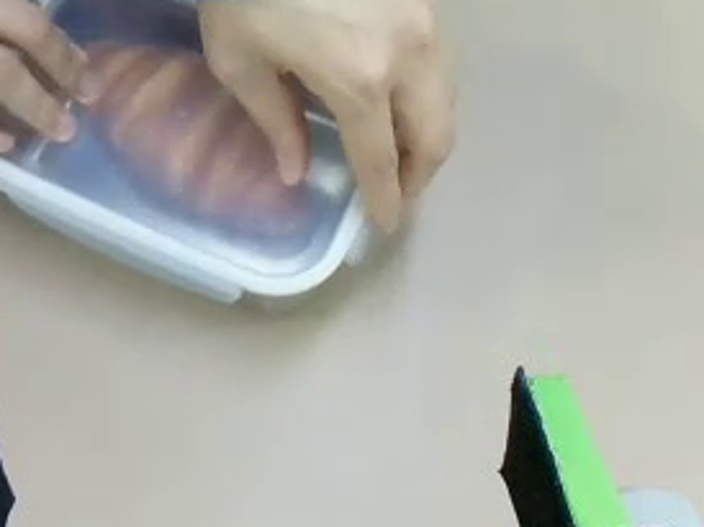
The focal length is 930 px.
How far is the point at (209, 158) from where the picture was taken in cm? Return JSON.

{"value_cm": 42.3}

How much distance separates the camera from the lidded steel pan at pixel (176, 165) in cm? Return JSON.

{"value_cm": 42.1}

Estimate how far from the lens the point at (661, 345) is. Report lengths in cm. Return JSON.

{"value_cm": 45.2}

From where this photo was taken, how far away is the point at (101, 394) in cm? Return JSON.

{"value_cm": 41.8}

